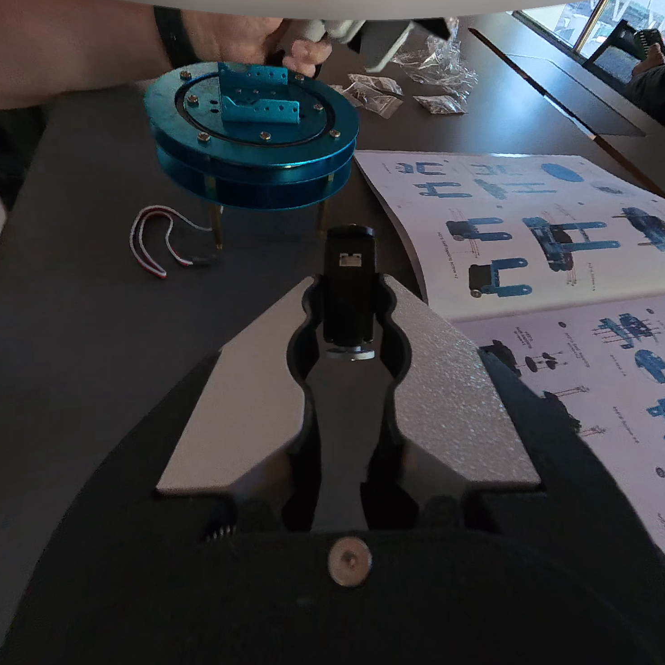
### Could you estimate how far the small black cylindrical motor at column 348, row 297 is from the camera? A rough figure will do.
14 cm.

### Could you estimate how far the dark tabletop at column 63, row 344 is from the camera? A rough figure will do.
19 cm.

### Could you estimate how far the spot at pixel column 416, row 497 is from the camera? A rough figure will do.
8 cm.

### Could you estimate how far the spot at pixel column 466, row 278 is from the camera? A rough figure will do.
23 cm.

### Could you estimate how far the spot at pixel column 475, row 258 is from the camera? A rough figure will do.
24 cm.

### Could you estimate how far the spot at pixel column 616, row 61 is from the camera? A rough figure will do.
186 cm.

